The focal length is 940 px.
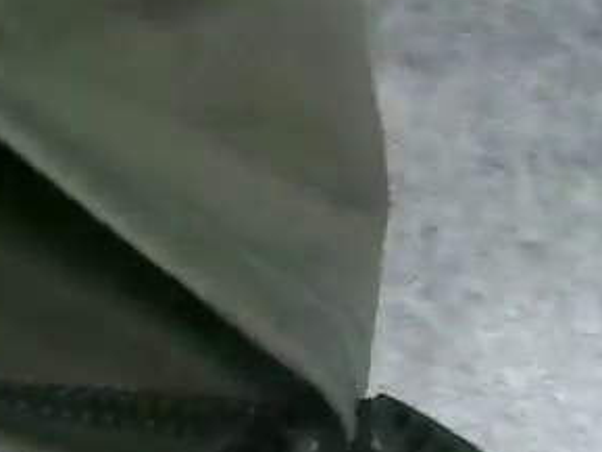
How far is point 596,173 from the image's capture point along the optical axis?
245 millimetres

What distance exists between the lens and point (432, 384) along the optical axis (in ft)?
0.858

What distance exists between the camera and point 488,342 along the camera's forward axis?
10.18 inches

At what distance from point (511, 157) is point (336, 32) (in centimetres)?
5.8

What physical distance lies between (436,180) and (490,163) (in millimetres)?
15

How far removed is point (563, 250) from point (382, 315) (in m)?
0.053

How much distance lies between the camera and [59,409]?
0.140 meters

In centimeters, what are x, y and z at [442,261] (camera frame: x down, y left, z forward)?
(0.9, -3.8, 25.1)

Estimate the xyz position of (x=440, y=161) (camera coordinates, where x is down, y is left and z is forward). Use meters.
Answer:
(-0.017, -0.036, 0.243)

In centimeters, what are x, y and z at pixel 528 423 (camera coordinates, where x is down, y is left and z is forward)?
(5.8, -6.6, 26.7)

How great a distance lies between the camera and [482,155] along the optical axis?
0.797ft

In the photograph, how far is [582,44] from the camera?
9.28 inches

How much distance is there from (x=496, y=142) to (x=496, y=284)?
0.130 feet

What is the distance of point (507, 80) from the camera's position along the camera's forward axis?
0.779 feet

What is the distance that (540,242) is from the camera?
250mm

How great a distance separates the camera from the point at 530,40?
23.5 cm

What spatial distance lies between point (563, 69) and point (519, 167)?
28mm

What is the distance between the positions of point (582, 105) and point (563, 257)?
42mm
